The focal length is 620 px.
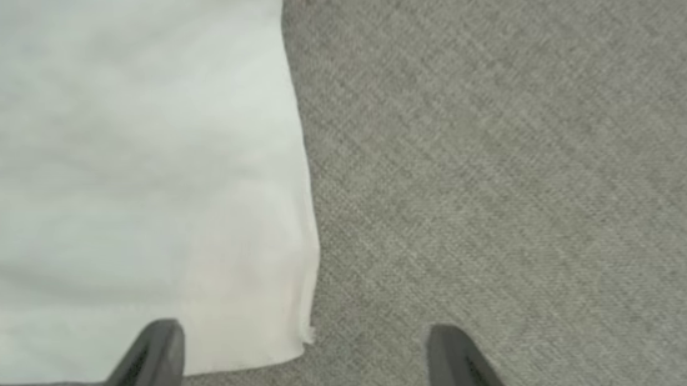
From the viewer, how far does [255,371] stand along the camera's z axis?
0.464ft

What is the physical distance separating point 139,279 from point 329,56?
0.070 metres

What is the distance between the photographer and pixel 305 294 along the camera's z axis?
142 mm

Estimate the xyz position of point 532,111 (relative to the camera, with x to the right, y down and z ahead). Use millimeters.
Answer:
(47, -20, 166)

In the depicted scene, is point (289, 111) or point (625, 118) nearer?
point (289, 111)

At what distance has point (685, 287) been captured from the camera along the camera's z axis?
0.170 metres

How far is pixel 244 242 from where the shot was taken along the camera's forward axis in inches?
5.26

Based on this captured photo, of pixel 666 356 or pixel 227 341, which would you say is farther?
pixel 666 356

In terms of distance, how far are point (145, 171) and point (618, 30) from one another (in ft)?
0.424

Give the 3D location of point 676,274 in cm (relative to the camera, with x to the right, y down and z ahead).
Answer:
(8.8, 2.2, 17.0)

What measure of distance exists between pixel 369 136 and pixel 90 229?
69 mm

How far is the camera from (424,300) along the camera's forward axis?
0.499 ft

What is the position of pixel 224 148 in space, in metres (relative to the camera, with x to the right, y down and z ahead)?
(-0.025, -0.009, 0.131)

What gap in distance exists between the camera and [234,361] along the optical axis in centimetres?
13.9

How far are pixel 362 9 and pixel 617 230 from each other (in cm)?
8.6

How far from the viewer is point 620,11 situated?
177mm

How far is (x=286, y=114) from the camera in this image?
0.447 ft

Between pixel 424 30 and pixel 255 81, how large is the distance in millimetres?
51

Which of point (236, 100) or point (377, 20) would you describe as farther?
point (377, 20)

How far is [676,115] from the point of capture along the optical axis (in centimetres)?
17.7
